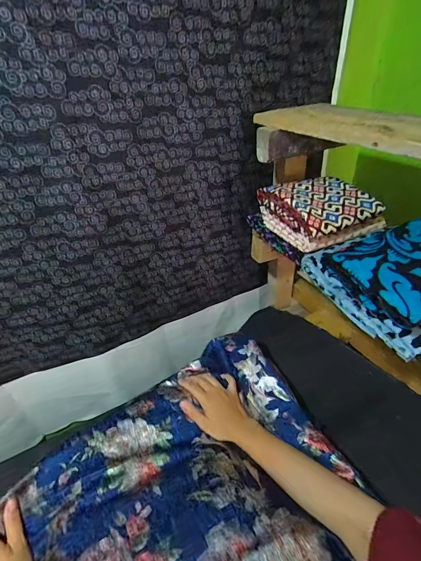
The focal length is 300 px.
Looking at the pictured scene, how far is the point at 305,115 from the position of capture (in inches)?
19.83

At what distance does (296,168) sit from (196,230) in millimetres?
246

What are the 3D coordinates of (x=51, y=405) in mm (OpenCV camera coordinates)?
(-405, 319, 776)

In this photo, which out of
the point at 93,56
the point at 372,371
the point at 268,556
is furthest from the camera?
the point at 372,371

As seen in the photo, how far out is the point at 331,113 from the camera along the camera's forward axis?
49.8 centimetres

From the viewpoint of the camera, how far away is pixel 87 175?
1.684 ft

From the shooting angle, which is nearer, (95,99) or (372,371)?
(95,99)

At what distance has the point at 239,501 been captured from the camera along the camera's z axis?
380mm

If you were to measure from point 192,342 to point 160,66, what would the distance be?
0.632 meters

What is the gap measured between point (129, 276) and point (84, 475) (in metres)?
0.363

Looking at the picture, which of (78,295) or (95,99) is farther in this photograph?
(78,295)

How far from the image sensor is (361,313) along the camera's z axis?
415 millimetres

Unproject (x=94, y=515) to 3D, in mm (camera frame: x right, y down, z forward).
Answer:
(-145, 294, 381)

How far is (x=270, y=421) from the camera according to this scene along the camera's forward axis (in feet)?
1.652

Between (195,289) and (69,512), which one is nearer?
(69,512)

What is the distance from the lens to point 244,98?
580 millimetres

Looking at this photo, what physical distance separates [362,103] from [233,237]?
1.521ft

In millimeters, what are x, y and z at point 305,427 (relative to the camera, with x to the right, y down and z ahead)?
(149, 229, 474)

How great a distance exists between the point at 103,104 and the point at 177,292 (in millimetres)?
414

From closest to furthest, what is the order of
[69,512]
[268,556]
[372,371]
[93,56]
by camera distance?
[268,556]
[69,512]
[93,56]
[372,371]

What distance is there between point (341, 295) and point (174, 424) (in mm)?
334

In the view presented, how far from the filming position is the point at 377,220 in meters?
0.547

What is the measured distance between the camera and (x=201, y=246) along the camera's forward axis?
2.320 ft
